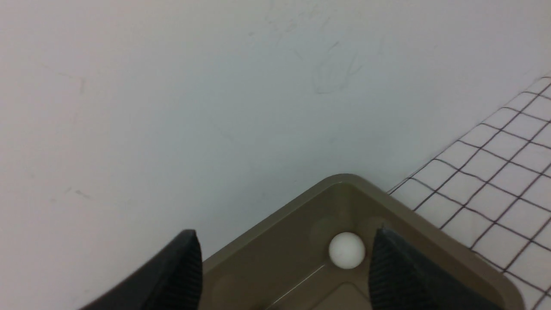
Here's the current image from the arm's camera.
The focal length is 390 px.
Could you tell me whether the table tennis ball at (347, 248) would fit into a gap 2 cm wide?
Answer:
No
